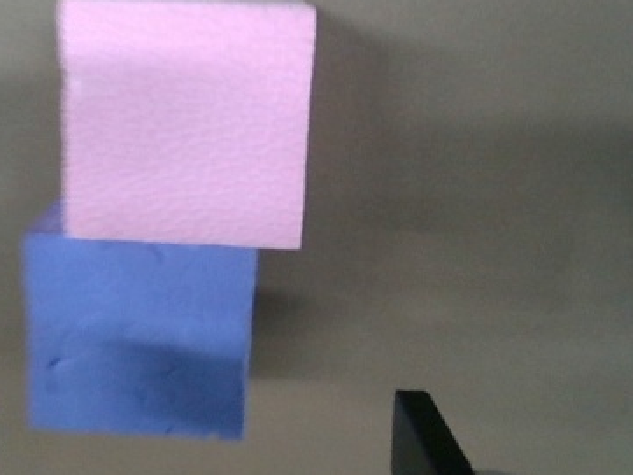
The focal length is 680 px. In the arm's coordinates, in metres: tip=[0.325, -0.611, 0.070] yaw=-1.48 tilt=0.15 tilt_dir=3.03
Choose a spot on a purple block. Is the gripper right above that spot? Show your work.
Purple block: pixel (139, 337)
Going straight down, the gripper lands at: (201, 377)
Error right in the picture ~ -0.016 m
Error up in the picture ~ 0.012 m
Picture right, in the arm's axes = (cos(yaw), sin(yaw)) = (cos(-1.48), sin(-1.48)) = (0.091, -0.996)
Picture up, in the arm's axes = (-sin(yaw), cos(yaw)) = (0.996, 0.091)
Move = error right * picture right + error up * picture up = -0.016 * (0.091, -0.996) + 0.012 * (0.996, 0.091) = (0.010, 0.017) m
Target = tip + move = (0.325, -0.611) + (0.010, 0.017) = (0.335, -0.594) m
Length of the move = sqrt(0.010**2 + 0.017**2) = 0.01972 m
Lined up (within 0.02 m)? 0.01972 < 0.02, so yes
